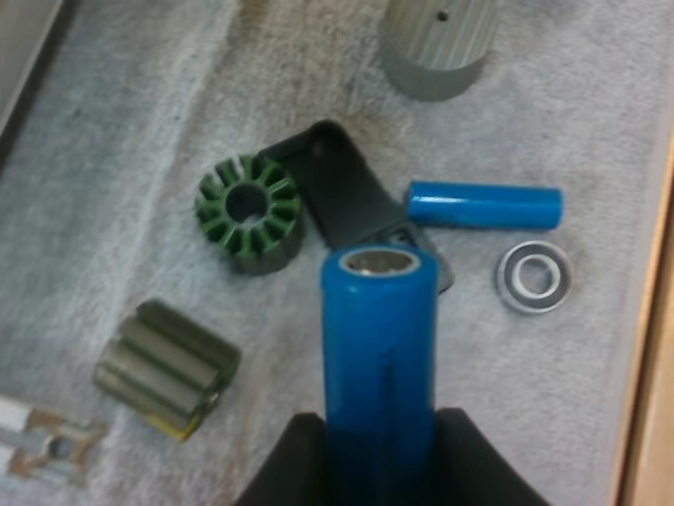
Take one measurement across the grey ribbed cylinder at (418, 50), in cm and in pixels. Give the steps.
Actual size ≈ 4.6 cm
Opposite edges: (379, 50), (487, 50)
Size in the image = 487 - 379 = 108 px
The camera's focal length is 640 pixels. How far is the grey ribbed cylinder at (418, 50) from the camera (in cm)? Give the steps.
Depth = focal length * actual size / size in the image = 640 * 4.6 / 108 = 27.3 cm
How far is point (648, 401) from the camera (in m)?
0.261
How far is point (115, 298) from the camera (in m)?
0.264
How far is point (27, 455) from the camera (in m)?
0.235
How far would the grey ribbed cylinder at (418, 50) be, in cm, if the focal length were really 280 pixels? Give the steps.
Depth = focal length * actual size / size in the image = 280 * 4.6 / 108 = 11.9 cm
